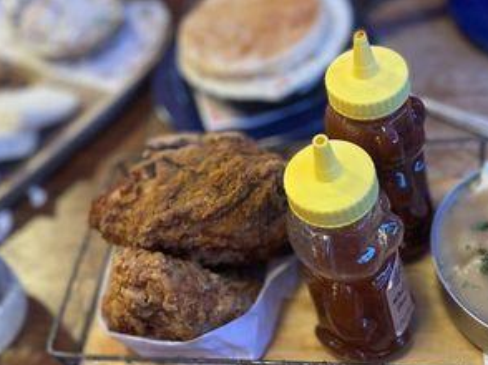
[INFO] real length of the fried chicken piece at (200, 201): 11.2 centimetres
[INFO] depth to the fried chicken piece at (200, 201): 67.6 centimetres
